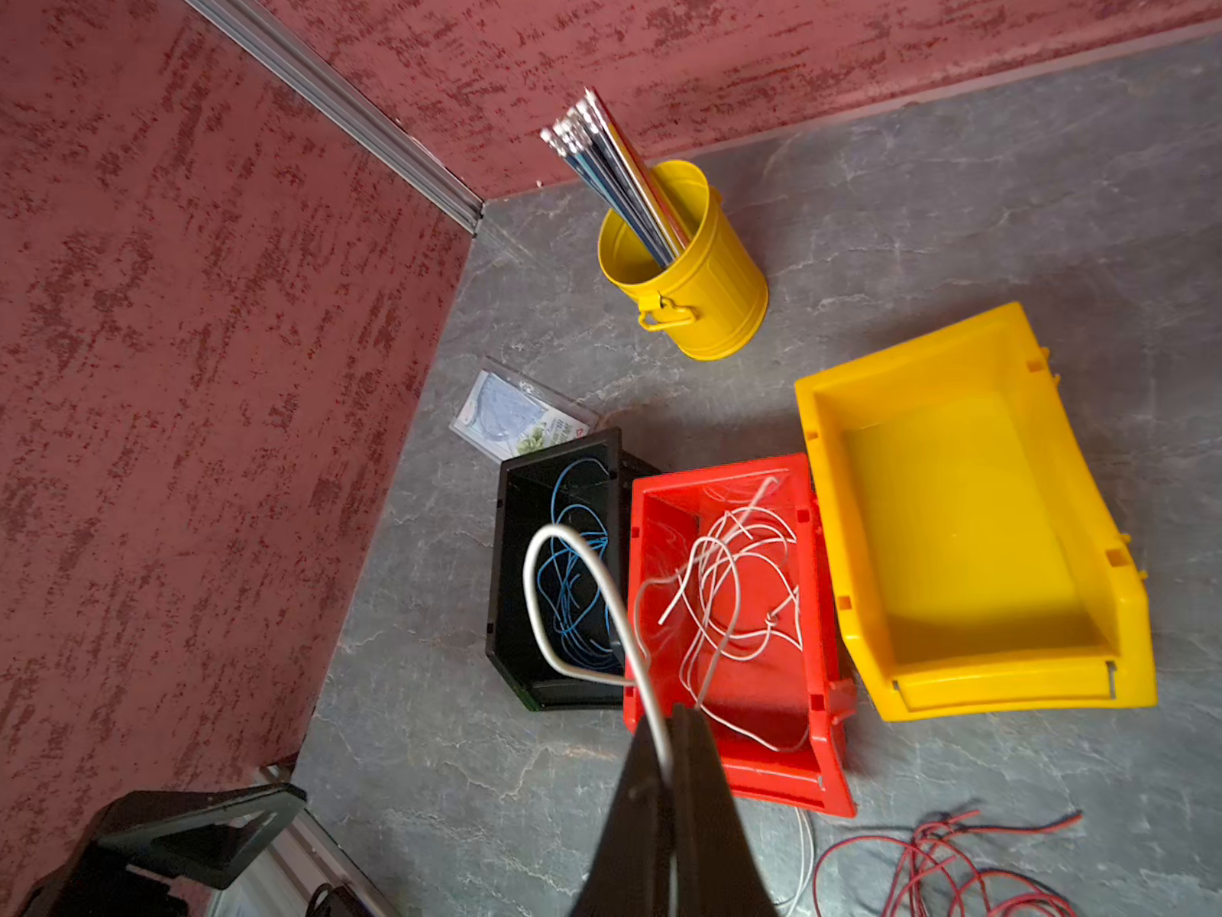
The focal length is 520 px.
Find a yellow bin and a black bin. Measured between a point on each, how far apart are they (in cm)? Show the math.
Yellow bin: pixel (703, 300), depth ≈ 37.5 cm
Black bin: pixel (530, 472), depth ≈ 42.7 cm
Difference in the image plane ≈ 18.3 cm
Depth difference = 42.7 - 37.5 = 5.2 cm
Distance = √(difference in the image plane² + depth difference²) = √(18.3² + 5.2²) = 19.0 cm
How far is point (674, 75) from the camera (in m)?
0.485
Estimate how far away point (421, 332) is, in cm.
73.2
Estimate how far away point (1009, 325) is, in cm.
26.1
